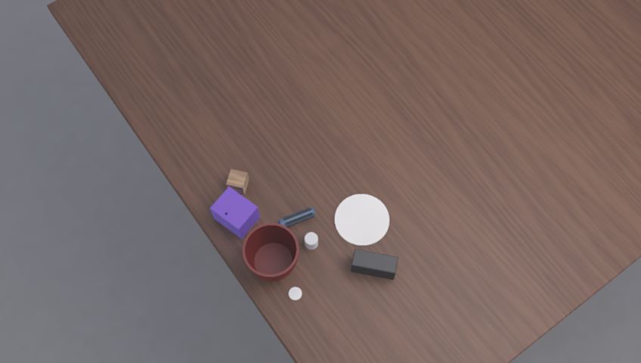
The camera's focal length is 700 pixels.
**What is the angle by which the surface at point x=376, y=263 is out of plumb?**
approximately 90 degrees

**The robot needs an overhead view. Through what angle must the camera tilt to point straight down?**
approximately 24 degrees

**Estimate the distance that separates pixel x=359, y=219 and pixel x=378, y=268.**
approximately 11 centimeters

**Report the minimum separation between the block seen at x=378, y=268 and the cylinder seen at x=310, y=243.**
approximately 6 centimeters

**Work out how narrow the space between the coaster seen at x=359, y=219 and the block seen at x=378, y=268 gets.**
approximately 2 centimeters

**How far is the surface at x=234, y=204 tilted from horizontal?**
approximately 0 degrees

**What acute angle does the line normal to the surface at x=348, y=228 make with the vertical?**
approximately 0 degrees

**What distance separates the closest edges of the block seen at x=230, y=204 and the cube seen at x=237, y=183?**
approximately 1 centimeter

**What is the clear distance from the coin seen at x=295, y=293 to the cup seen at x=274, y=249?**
approximately 2 centimeters

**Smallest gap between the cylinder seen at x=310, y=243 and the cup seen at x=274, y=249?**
approximately 2 centimeters

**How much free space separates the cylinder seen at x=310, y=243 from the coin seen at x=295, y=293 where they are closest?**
approximately 7 centimeters

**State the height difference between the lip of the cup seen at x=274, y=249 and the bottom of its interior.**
approximately 6 centimeters

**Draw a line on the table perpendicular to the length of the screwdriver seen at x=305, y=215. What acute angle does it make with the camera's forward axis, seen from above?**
approximately 23 degrees

